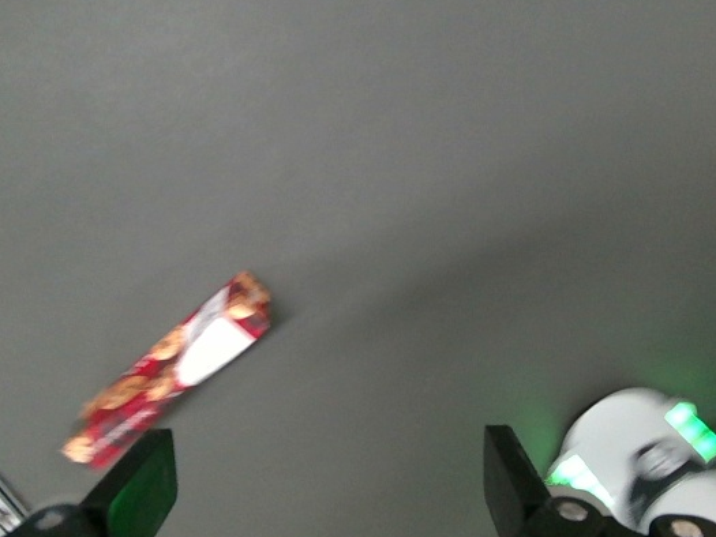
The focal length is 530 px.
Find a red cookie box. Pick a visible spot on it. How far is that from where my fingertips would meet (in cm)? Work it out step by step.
Where the fingertips would meet: pixel (324, 428), depth ≈ 16.3 cm
Red cookie box: pixel (171, 364), depth ≈ 54.7 cm
Forward = object depth - fingertip depth = 54.7 - 16.3 = 38.4 cm
Right of the fingertips ≈ -18.7 cm
Down from the fingertips ≈ 5.7 cm
Straight-line distance = sqrt(forward^2 + right^2 + down^2) = sqrt(38.4^2 + (-18.7)^2 + 5.7^2) = 43.1 cm
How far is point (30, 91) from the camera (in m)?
0.503
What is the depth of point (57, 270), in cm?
55.2
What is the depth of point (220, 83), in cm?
51.8
